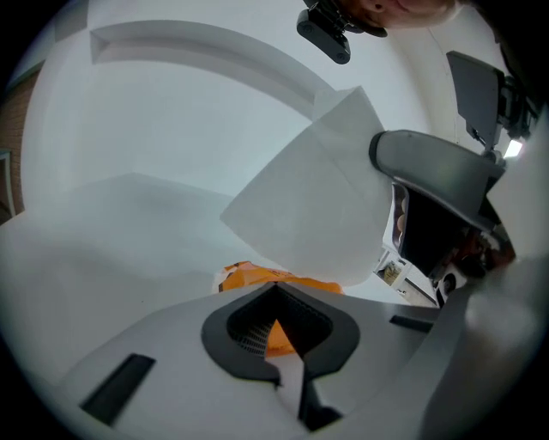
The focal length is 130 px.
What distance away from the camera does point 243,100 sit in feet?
1.68

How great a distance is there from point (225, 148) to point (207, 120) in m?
0.17

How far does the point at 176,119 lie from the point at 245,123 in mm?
349

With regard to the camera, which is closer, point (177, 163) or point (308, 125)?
point (177, 163)

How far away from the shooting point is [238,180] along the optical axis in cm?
67.7

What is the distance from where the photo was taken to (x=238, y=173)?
0.66m

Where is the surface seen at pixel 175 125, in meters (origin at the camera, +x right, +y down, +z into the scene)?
(-0.477, -0.450, 0.451)

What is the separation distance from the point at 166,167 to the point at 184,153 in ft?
0.37

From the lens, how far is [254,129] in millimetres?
595

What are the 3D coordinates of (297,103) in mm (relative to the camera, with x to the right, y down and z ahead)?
(132, -673, 599)

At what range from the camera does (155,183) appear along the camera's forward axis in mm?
474

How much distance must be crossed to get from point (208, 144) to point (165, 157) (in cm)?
23.3

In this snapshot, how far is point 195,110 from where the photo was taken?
455 millimetres

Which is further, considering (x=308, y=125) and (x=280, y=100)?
(x=308, y=125)

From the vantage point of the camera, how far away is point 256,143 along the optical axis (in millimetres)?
629

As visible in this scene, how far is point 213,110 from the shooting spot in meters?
0.49

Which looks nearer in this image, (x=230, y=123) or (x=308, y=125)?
(x=230, y=123)

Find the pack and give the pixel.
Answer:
(250, 278)
